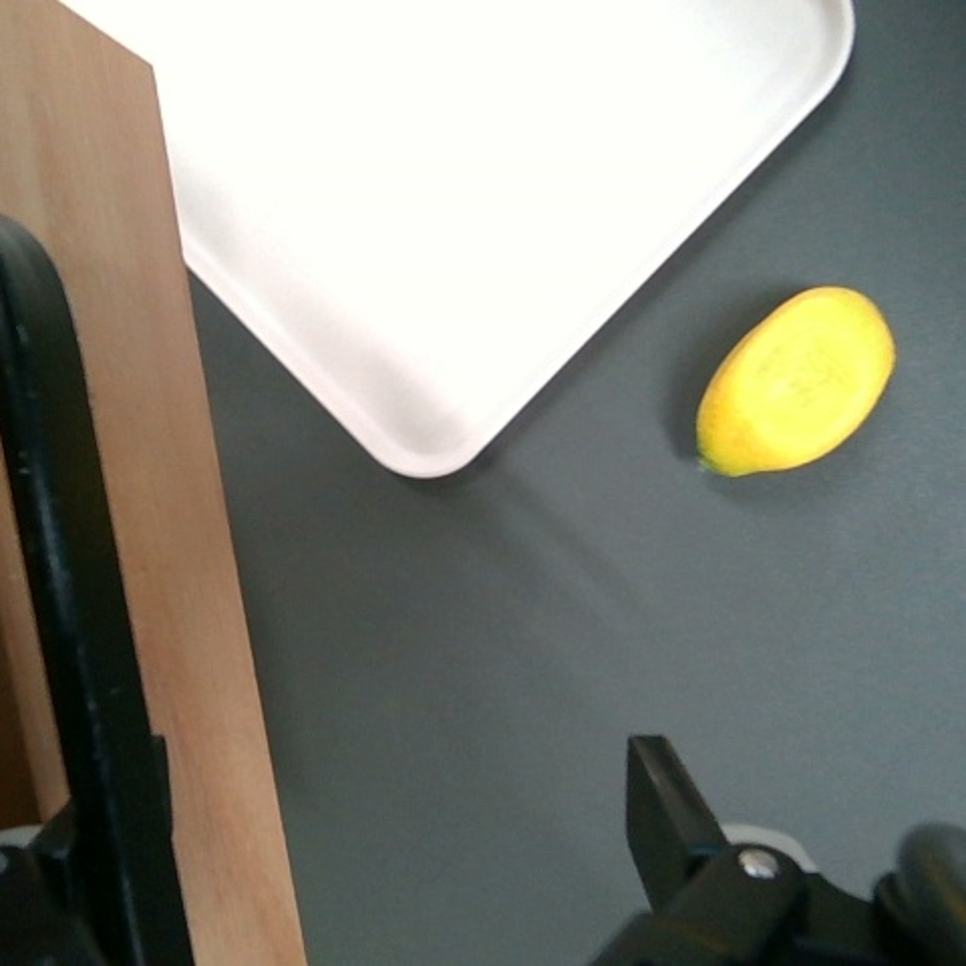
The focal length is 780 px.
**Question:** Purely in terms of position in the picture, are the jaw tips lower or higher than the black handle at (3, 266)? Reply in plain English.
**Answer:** In the picture, the jaw tips appear lower than the black handle at (3, 266).

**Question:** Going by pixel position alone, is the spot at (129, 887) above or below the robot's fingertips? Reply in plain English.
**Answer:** In the image, the spot at (129, 887) is below the robot's fingertips.

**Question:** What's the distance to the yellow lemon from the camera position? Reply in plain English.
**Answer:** I'd estimate 29.2 cm.

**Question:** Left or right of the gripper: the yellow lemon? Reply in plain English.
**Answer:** Confirmed: right.

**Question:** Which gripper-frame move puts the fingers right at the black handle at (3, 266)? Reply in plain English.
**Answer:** You'd move 5.1 cm left, 8.9 cm up and 3.7 cm back.

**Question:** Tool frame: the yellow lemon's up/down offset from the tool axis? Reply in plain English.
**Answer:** Offset is 7.3 cm up.

